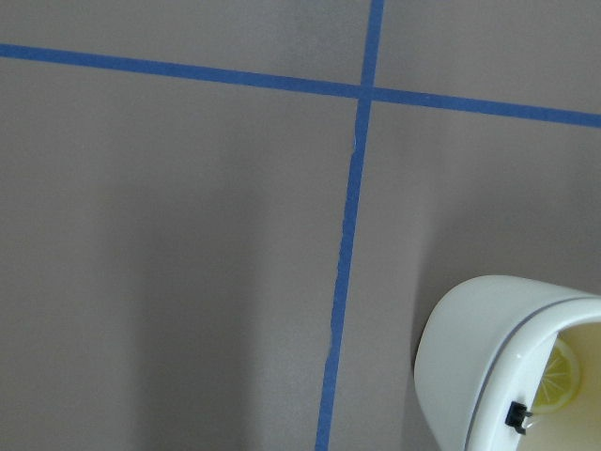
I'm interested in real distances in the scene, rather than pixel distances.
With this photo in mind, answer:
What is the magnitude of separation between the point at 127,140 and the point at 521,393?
11.94 inches

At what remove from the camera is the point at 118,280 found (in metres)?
0.332

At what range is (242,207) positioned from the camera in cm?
33.1

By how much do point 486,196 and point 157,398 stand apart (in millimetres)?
297

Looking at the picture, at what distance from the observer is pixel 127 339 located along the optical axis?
0.334m

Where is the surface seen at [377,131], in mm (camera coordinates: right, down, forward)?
(58, -71, 330)

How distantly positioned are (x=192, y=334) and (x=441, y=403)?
0.185m

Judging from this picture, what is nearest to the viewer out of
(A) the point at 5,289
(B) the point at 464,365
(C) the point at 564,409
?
(B) the point at 464,365

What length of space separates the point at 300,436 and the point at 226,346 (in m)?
0.091

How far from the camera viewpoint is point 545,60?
329 millimetres

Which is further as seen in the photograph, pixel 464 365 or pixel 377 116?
pixel 377 116

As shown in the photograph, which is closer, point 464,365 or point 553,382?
point 464,365

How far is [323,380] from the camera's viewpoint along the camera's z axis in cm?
33.5

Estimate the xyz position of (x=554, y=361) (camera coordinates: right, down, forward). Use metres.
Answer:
(0.186, 0.101, 0.319)

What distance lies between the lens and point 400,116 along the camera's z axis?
1.082 feet

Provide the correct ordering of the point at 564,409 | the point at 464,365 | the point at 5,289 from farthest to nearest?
the point at 5,289 → the point at 564,409 → the point at 464,365

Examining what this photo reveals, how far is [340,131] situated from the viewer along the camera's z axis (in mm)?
330

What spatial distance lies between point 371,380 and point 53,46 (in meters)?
0.351

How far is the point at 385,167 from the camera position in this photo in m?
0.331

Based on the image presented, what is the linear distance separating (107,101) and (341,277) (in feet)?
0.731

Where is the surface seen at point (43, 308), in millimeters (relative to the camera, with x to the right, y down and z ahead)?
(-198, 65, 333)

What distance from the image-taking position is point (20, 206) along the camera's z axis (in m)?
0.331
